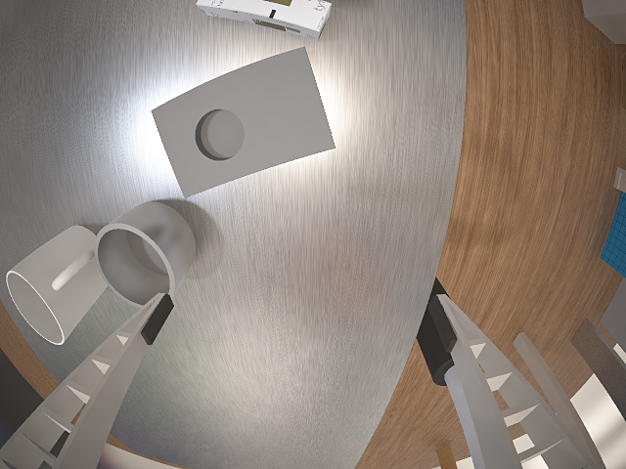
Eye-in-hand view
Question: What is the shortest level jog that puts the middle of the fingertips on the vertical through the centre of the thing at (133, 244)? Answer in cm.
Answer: roughly 15.9 cm

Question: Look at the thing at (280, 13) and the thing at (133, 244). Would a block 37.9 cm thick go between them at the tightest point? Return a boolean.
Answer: false

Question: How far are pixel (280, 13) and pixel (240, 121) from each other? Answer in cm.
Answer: roughly 9.1 cm

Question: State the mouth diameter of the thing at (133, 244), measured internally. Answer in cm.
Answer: roughly 8.0 cm

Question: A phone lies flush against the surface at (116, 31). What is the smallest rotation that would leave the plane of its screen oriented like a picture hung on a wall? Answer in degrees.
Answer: roughly 90 deg

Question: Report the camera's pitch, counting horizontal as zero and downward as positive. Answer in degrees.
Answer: roughly 64 deg

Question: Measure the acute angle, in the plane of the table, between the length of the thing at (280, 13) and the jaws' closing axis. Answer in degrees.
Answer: roughly 22 deg

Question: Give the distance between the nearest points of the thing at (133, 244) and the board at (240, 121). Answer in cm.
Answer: roughly 2.5 cm

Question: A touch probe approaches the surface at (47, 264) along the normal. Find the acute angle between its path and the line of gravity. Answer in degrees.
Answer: roughly 89 deg

